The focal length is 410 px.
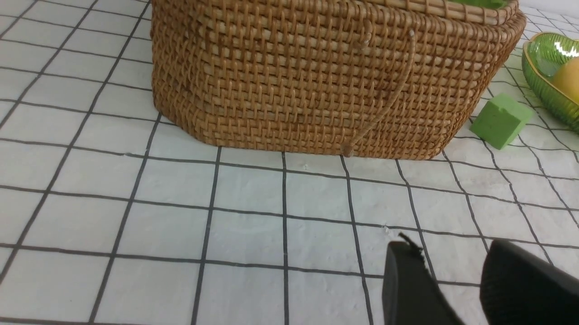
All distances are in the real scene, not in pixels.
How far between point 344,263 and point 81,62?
27.4cm

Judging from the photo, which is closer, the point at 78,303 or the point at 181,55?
the point at 78,303

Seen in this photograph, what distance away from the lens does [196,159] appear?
295 millimetres

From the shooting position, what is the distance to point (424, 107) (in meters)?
0.31

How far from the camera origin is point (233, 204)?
0.27 meters

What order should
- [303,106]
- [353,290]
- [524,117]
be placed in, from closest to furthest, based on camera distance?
[353,290] < [303,106] < [524,117]

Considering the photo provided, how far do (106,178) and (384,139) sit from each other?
0.21 metres

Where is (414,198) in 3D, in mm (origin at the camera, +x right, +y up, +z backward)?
(94, -24, -317)

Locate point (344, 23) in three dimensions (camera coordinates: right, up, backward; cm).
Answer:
(3.2, 8.9, -25.3)

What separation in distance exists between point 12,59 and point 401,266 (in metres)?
0.36

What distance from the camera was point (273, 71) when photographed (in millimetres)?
270

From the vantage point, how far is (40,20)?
1.241 ft

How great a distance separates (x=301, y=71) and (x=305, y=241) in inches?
4.45

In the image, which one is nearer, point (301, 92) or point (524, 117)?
point (301, 92)

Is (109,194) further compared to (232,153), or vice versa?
(232,153)

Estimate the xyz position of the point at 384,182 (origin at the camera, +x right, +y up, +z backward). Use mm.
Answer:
(73, -12, -322)

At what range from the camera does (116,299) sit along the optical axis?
212 millimetres

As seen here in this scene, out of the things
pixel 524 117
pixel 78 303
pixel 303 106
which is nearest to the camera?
pixel 78 303

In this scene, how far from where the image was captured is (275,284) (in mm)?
238

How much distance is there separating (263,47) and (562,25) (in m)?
0.70

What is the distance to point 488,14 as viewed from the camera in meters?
0.27

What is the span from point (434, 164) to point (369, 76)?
0.12 m

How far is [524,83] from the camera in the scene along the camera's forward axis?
0.51 metres
